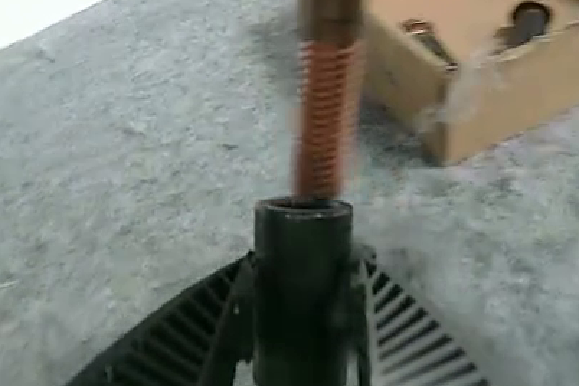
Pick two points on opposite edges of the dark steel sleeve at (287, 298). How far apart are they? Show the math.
Physical size ≈ 1.8 cm
Edges: (255, 298), (345, 299)
Size in pixels = √((345 − 255)² + (299 − 298)²) = 90 px
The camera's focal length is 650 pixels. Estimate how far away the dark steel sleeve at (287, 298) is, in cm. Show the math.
Depth = focal length × physical size ÷ size in pixels = 650 × 1.8 ÷ 90 = 13.0 cm
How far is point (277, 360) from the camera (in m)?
0.128
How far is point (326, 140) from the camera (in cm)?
13.0
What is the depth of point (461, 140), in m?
0.268
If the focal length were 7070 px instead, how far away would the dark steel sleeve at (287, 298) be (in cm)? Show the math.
Depth = focal length × physical size ÷ size in pixels = 7070 × 1.8 ÷ 90 = 141.4 cm
